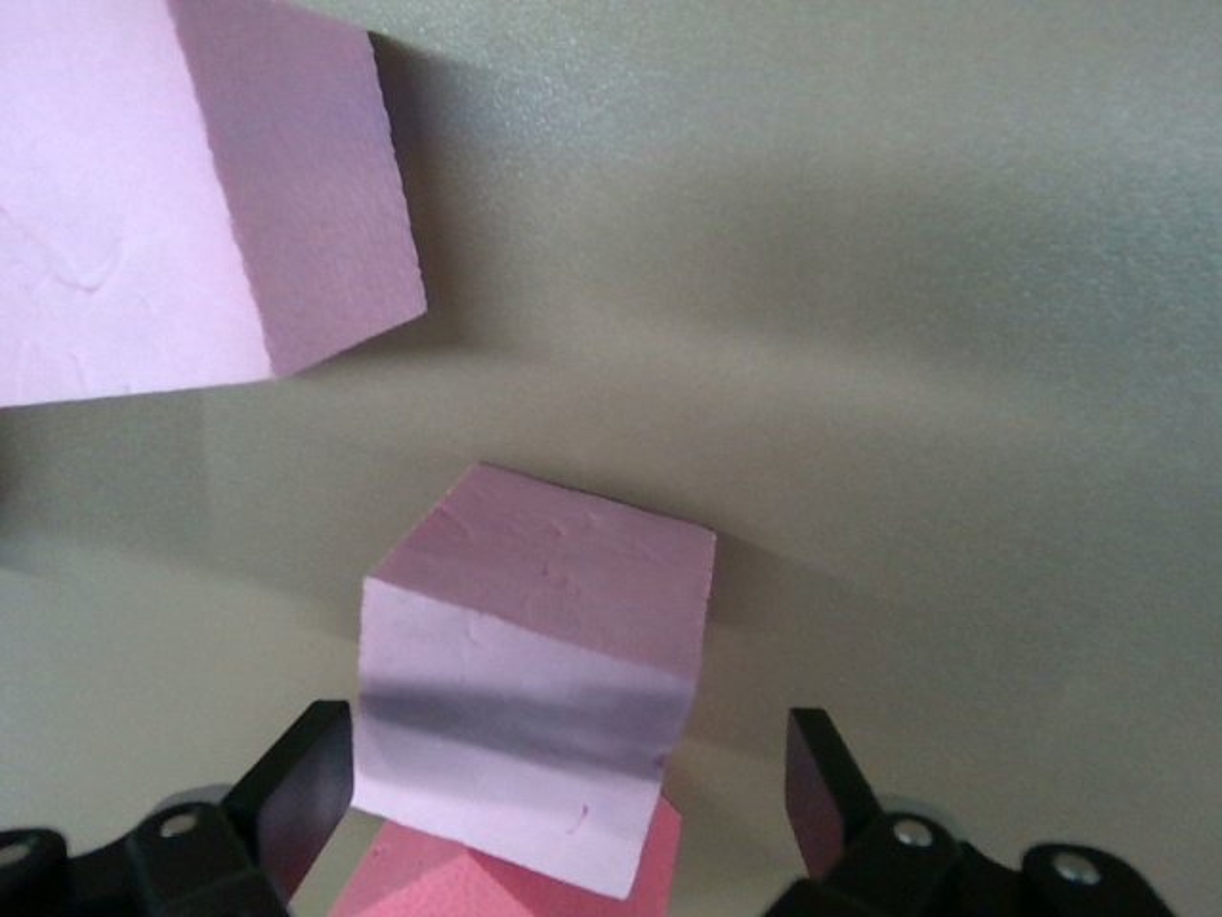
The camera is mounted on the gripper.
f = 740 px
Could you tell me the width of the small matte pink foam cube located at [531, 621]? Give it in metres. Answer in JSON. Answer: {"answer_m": 0.06}
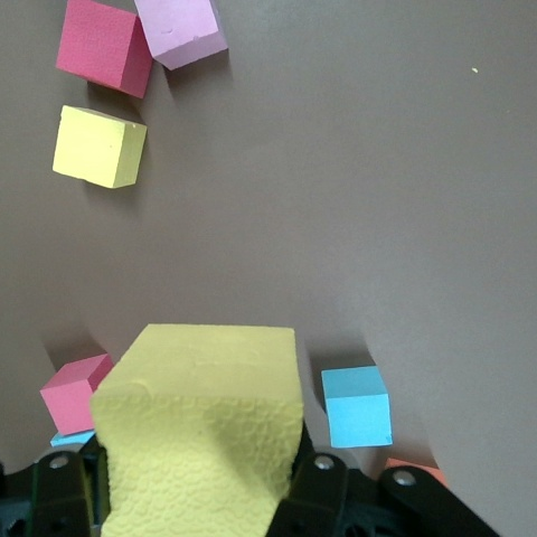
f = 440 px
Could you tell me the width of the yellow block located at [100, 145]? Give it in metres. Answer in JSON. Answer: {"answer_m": 0.08}
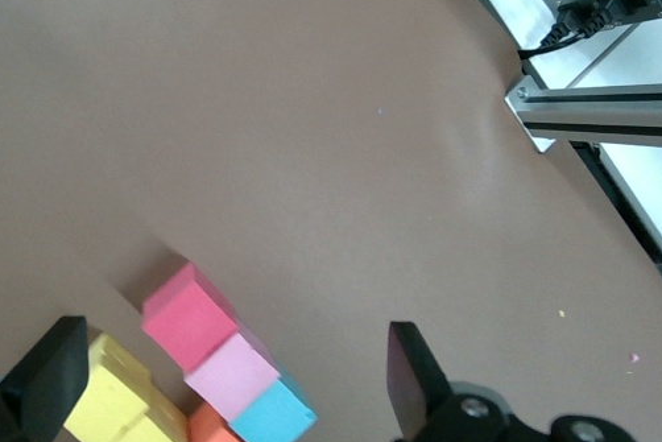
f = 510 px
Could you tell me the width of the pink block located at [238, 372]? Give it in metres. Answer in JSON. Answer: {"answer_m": 0.07}
